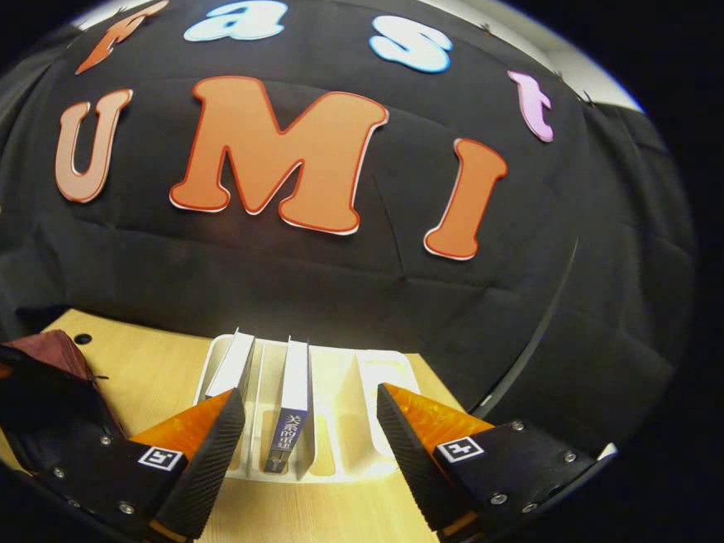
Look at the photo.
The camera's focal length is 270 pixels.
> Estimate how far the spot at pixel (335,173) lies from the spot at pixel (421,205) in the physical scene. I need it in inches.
6.9 inches
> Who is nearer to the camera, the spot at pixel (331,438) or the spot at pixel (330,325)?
the spot at pixel (331,438)
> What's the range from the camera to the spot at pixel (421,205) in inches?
18.9 inches
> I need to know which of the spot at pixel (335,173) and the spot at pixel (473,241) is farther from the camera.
the spot at pixel (473,241)
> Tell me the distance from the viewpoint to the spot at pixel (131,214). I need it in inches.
13.5 inches
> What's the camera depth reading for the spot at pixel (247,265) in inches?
18.2 inches
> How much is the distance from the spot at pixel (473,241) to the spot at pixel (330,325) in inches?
15.4 inches
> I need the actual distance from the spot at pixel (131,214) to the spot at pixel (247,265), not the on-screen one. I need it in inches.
10.5 inches
